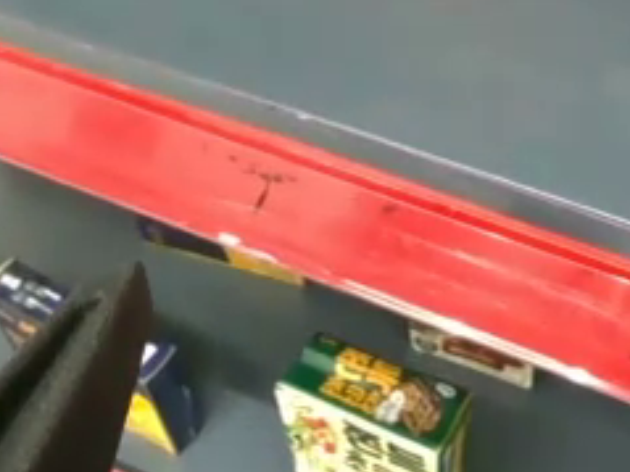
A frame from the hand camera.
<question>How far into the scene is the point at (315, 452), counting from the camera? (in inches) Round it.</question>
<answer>About 22 in</answer>
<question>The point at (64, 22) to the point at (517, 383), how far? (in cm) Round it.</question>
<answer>About 47 cm</answer>
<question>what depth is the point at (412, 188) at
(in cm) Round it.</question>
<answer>About 25 cm</answer>
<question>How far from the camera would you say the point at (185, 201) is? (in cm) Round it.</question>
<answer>About 29 cm</answer>
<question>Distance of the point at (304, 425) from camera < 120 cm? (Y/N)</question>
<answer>Y</answer>
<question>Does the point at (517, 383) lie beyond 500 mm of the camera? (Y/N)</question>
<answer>Y</answer>
